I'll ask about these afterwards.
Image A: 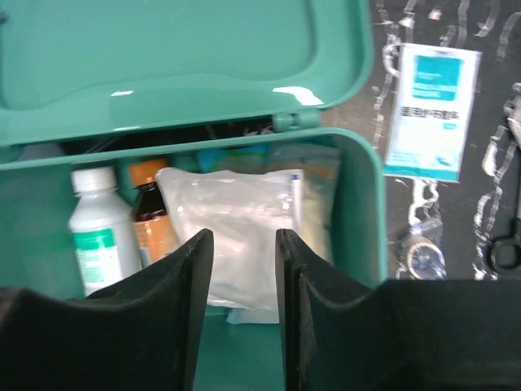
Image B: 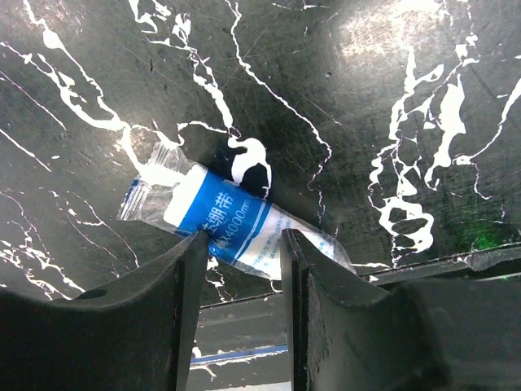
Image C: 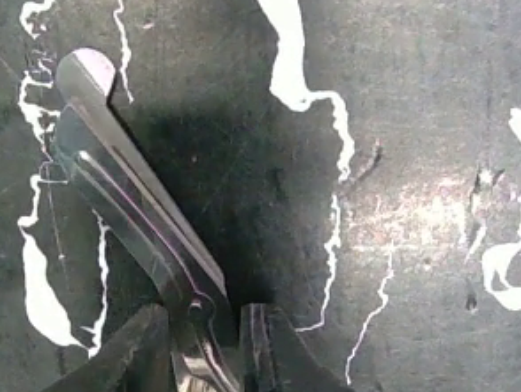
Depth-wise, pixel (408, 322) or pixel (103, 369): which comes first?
pixel (103, 369)

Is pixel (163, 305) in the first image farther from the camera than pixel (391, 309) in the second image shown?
yes

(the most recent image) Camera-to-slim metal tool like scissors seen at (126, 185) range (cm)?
13.9 cm

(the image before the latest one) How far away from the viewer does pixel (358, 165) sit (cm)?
14.8 cm

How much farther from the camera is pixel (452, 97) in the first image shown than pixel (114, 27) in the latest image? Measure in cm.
11.4 cm

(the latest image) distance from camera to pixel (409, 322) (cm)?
15.1 cm

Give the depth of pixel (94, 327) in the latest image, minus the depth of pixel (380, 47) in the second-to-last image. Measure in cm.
3.3 cm

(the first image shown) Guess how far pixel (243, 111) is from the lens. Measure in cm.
14.6 cm

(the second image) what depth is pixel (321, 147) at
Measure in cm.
14.5 cm

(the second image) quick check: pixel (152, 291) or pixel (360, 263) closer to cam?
pixel (152, 291)

